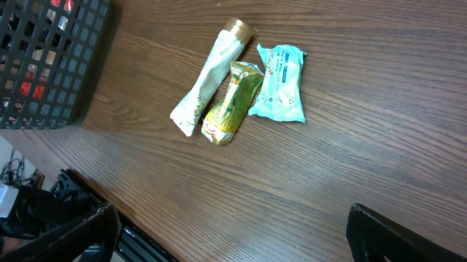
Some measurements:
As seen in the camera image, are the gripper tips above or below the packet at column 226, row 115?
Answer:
Below.
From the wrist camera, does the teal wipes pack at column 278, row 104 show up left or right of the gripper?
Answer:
Right.
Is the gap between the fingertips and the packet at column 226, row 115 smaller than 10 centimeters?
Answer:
No.
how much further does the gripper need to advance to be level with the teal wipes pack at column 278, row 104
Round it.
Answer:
11 inches.
